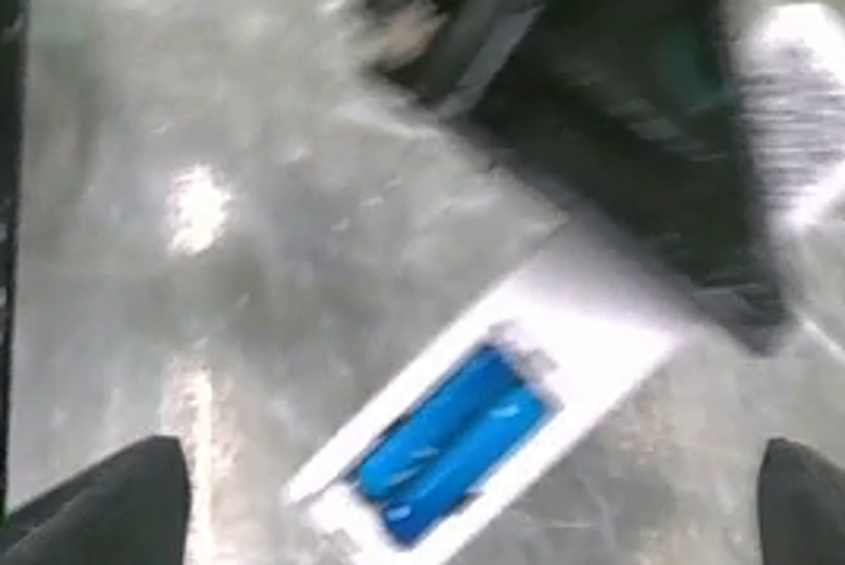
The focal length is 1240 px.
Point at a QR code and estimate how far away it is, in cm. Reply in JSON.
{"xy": [827, 112], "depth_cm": 25.2}
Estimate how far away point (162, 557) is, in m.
0.138
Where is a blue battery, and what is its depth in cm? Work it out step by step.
Location: (430, 427)
Edge pixels: (358, 491), (509, 357)
Apparent size = sqrt((509 - 358)**2 + (491 - 357)**2) = 202 px
Actual size ~ 4.3 cm
Depth = focal length * actual size / apparent size = 1240 * 4.3 / 202 = 26.4 cm
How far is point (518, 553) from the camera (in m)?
0.410
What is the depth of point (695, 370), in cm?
43.1
